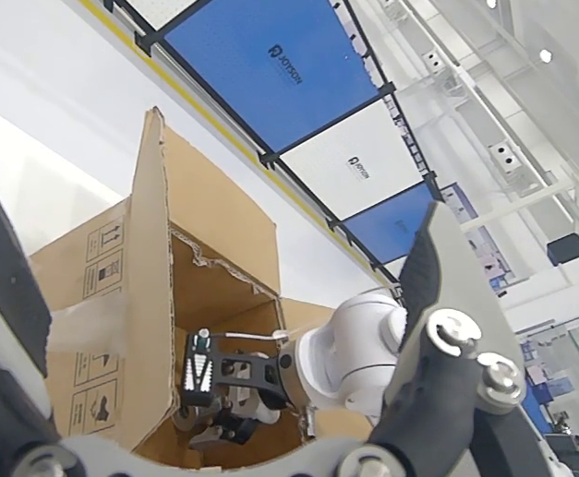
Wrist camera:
Question: Calculate the distance from the surface at [553, 353] to the surface at [249, 438]. Measure in metres. Leave out the unit.
Answer: 6.88

Question: Less than 20 m between the lens and the surface at [553, 353]? True or false?
Answer: True

Question: Depth estimate for the surface at [249, 438], please. Measure in metres. Leave out the unit.
Answer: 0.53

Question: Give me the depth of the surface at [215, 34]. Measure in metres. Leave out the unit.
Answer: 2.48

